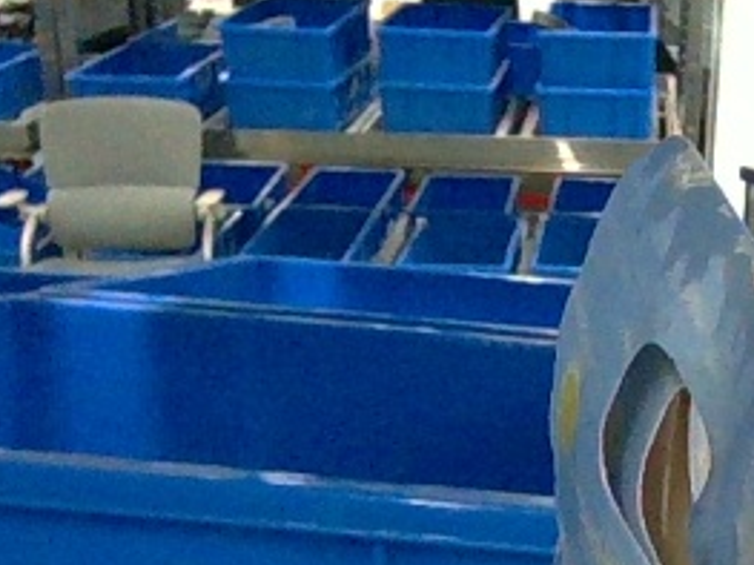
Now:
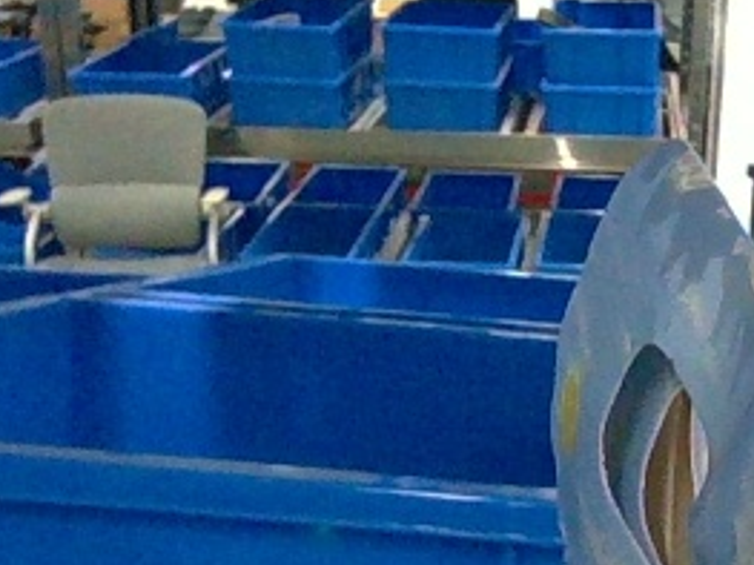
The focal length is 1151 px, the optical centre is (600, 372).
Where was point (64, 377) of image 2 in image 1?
[5, 375]
